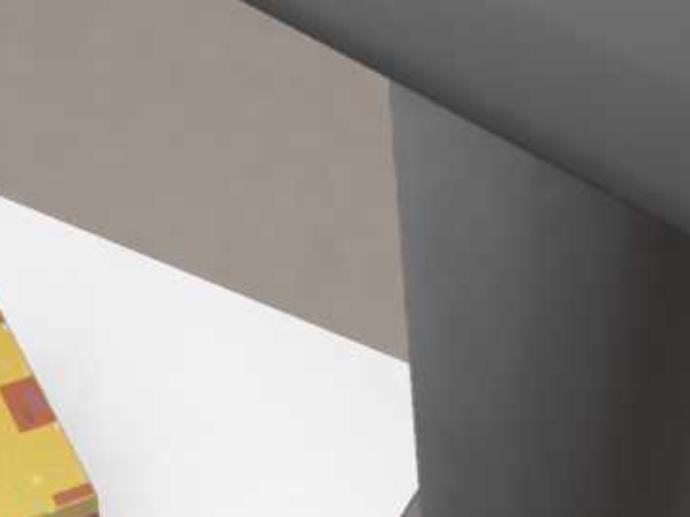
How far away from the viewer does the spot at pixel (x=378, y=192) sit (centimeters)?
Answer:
235.2 centimetres
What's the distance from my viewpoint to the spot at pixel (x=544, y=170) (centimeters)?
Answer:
27.2 centimetres
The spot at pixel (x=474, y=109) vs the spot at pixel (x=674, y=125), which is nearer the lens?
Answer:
the spot at pixel (x=674, y=125)
